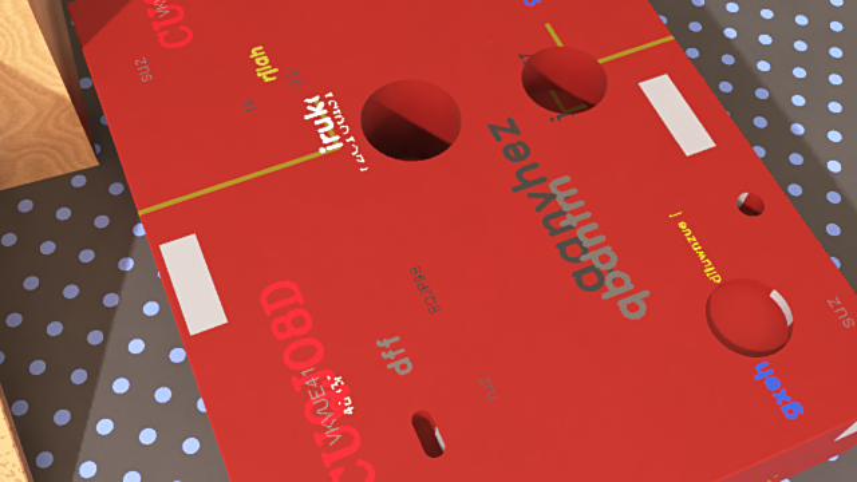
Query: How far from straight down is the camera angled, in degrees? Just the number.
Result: 30
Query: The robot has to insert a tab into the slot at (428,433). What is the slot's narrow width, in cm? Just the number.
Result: 0.5
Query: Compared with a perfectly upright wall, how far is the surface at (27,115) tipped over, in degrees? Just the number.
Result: 0
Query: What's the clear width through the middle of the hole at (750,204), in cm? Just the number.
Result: 0.7
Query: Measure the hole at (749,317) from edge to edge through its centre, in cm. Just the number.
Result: 2.2
